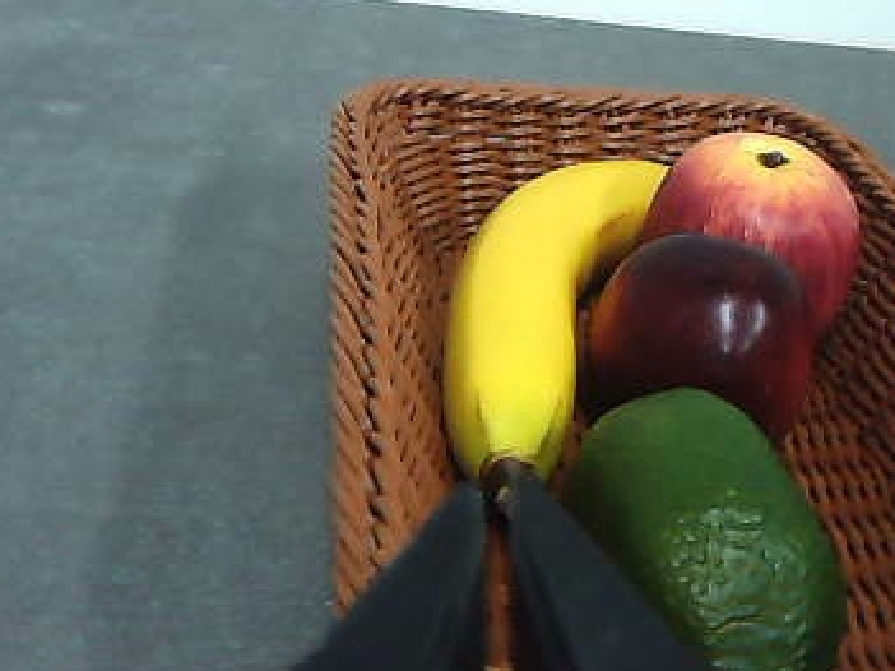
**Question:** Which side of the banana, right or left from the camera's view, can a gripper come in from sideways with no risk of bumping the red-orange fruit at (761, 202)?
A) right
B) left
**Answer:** B) left

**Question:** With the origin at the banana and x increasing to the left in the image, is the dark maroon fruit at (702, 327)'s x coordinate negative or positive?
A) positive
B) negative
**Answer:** B) negative

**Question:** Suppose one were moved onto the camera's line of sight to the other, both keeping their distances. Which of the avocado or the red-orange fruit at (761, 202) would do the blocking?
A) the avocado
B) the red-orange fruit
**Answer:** A) the avocado

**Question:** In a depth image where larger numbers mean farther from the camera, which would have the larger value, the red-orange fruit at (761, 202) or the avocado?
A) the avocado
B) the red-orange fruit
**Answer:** B) the red-orange fruit

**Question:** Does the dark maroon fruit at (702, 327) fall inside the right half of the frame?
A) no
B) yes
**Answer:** B) yes

